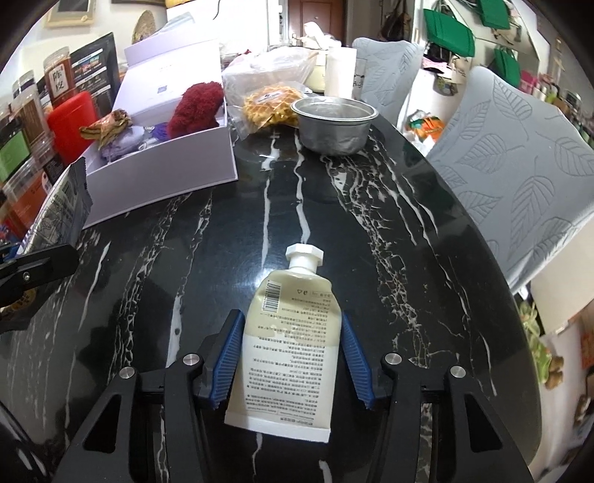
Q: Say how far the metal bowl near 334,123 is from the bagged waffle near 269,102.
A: 12.7 cm
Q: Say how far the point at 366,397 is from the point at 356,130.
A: 22.4 cm
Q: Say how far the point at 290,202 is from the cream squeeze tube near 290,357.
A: 13.0 cm
